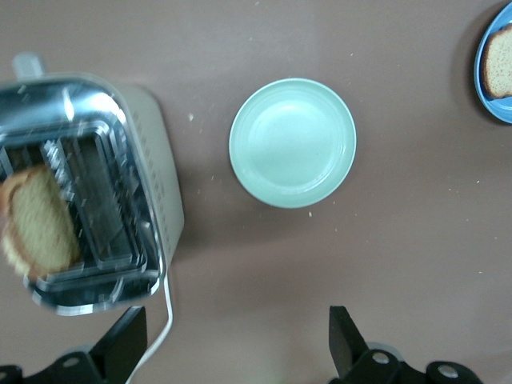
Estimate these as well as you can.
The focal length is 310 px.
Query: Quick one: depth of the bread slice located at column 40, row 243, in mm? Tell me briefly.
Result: Maybe 297 mm.
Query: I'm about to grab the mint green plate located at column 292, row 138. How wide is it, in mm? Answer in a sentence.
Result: I'd estimate 198 mm.
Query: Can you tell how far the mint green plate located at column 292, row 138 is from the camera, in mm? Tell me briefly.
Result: 494 mm.
